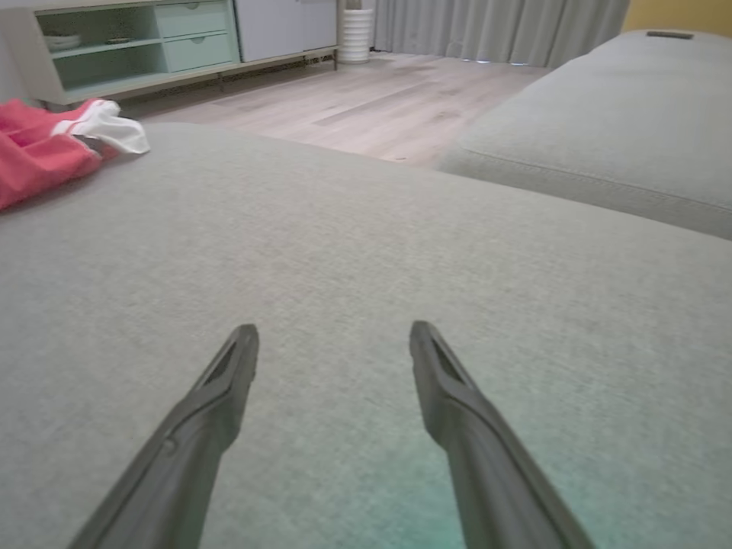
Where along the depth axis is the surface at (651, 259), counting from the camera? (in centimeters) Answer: 22.8 cm.
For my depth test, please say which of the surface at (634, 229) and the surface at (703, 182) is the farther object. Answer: The surface at (703, 182).
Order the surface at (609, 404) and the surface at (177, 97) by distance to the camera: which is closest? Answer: The surface at (609, 404).
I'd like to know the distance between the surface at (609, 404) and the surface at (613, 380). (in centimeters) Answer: 1.3 cm.
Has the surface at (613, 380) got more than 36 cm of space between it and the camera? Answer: No.
